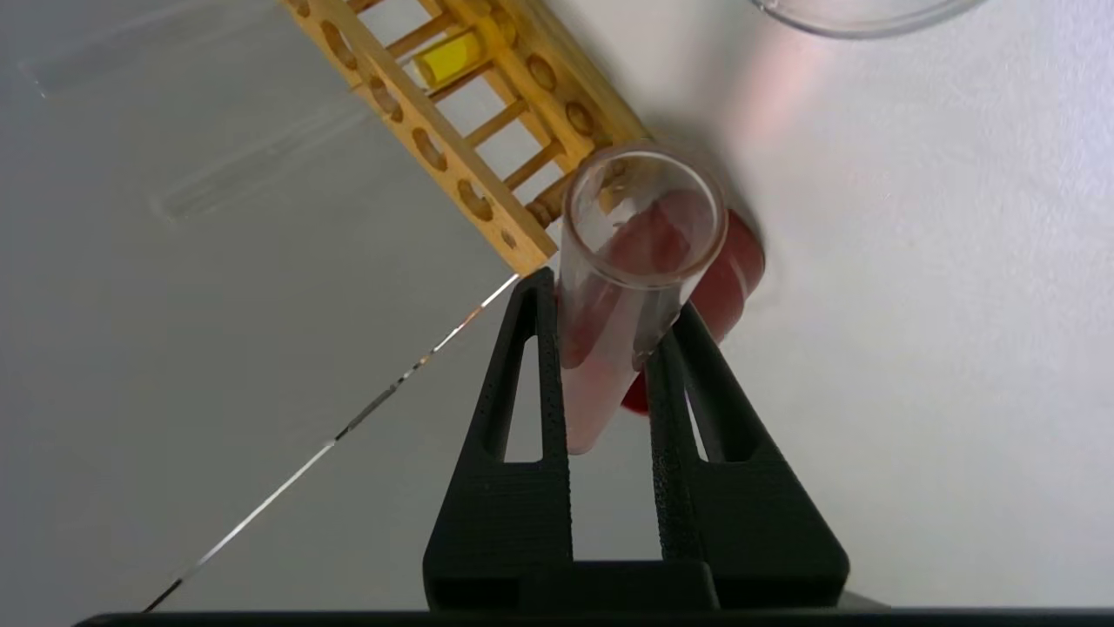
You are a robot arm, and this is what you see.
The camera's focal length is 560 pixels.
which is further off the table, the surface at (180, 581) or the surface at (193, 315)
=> The surface at (180, 581).
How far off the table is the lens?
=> 0.190 m.
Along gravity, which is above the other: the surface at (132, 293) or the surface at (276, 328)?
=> The surface at (132, 293).
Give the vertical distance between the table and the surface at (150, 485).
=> 0.315 m.
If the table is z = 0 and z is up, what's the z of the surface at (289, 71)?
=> 0.047 m.
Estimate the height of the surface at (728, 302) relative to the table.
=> 0.038 m.
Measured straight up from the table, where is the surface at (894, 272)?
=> 0.000 m.
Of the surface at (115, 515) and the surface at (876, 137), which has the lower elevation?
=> The surface at (876, 137).
